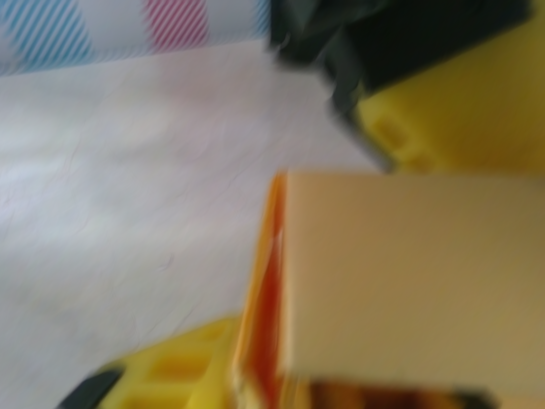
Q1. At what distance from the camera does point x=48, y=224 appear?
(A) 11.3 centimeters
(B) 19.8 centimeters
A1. B

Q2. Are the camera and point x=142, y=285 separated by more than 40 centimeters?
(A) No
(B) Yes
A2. A

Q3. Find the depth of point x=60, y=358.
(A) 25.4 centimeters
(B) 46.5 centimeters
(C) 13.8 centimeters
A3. C

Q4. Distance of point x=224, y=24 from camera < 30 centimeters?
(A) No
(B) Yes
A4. A

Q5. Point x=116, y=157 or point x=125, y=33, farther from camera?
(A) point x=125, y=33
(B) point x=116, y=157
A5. A

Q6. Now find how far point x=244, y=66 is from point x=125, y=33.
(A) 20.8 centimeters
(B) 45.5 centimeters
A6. A

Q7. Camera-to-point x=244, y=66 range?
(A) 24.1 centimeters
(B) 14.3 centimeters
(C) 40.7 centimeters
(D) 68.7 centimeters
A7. C

